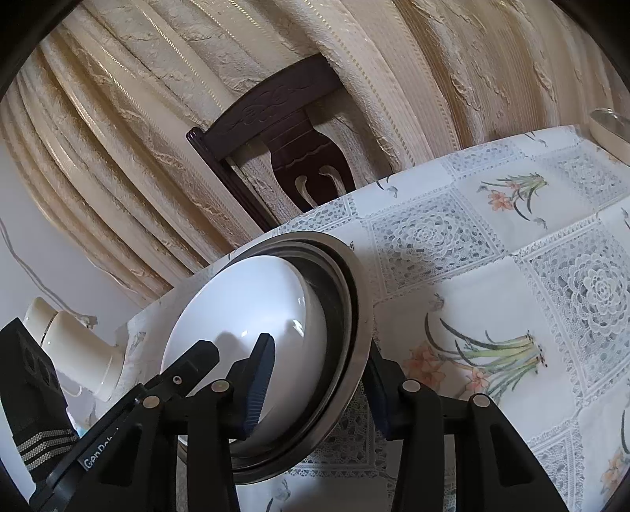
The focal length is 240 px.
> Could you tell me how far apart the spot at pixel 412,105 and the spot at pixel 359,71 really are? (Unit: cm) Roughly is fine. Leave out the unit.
10
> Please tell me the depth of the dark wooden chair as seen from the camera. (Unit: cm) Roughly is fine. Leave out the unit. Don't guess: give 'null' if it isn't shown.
41
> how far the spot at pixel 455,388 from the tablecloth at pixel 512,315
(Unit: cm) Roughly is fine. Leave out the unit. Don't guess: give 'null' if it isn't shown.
5
